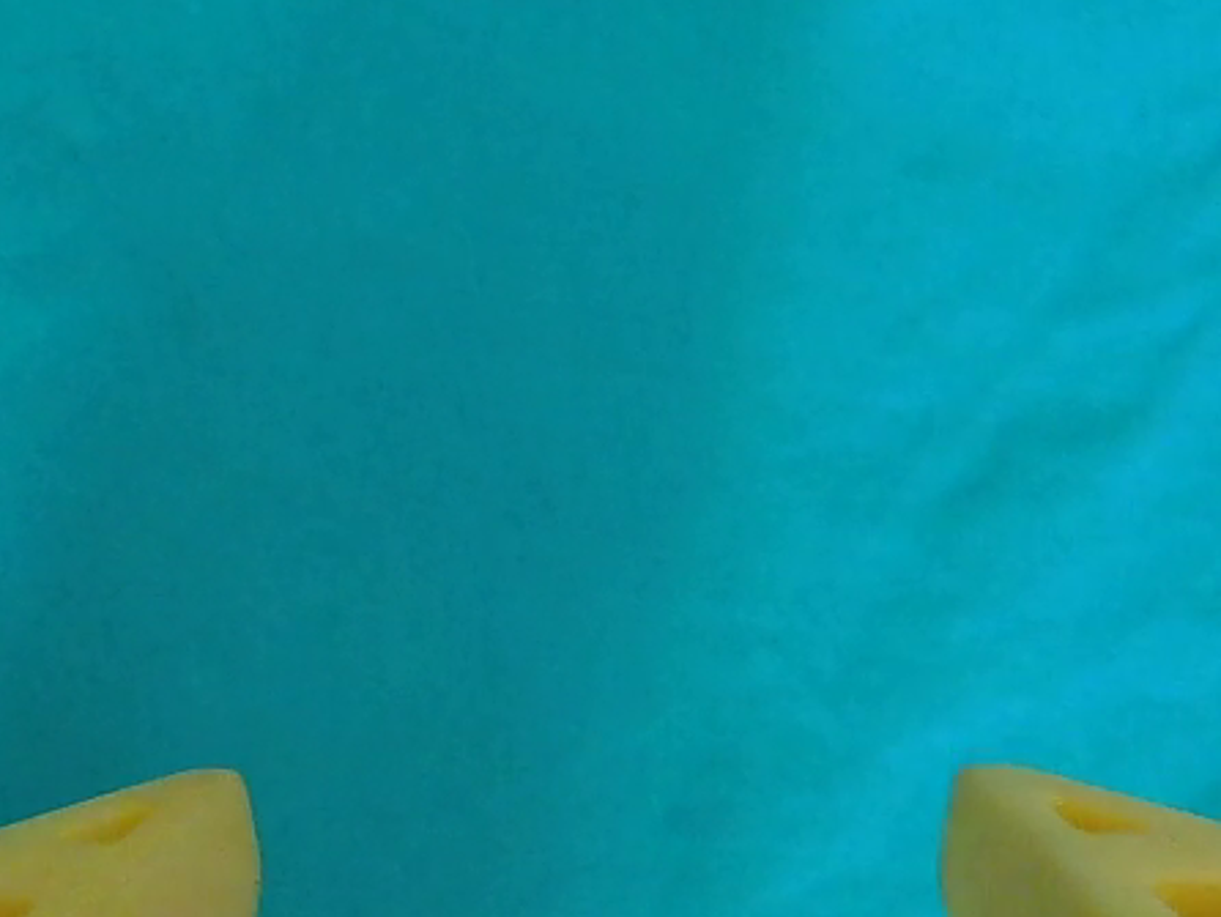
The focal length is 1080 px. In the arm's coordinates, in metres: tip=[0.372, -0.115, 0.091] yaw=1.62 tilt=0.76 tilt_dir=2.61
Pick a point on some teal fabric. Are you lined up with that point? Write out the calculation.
Teal fabric: pixel (589, 327)
Where the gripper would land if it went straight down: (375, 737)
Gap right in the image: about 0.034 m
Gap up in the image: about 0.063 m
Image right, in the arm's axes = (cos(yaw), sin(yaw)) = (cos(1.62), sin(1.62)) = (-0.049, 0.999)
Image up, in the arm's axes = (-sin(yaw), cos(yaw)) = (-0.999, -0.049)
Move = gap right * image right + gap up * image up = 0.034 * (-0.049, 0.999) + 0.063 * (-0.999, -0.049) = (-0.065, 0.031) m
New position = tip + move = (0.372, -0.115) + (-0.065, 0.031) = (0.307, -0.084) m
Length of the move = sqrt((-0.065)^2 + 0.031^2) = 0.072 m
Lined up (within 0.02 m)? 0.072 >= 0.02, so no
